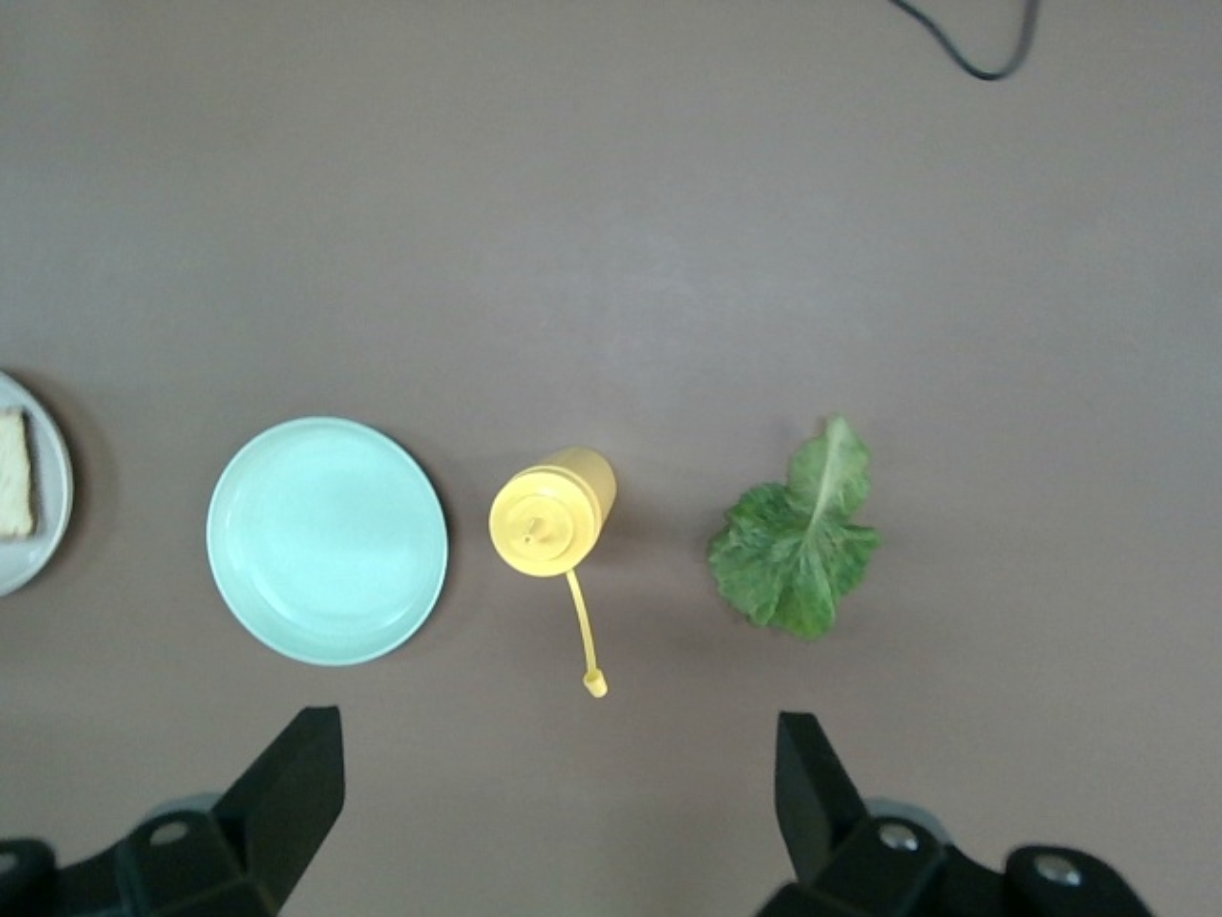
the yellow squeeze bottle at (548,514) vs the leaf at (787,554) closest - The yellow squeeze bottle
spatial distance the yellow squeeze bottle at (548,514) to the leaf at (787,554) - 225 mm
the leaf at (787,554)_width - 142 mm
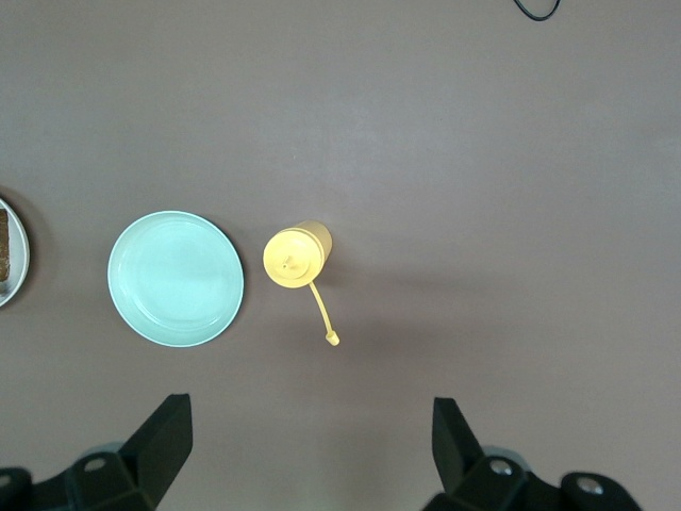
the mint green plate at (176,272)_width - 195 mm
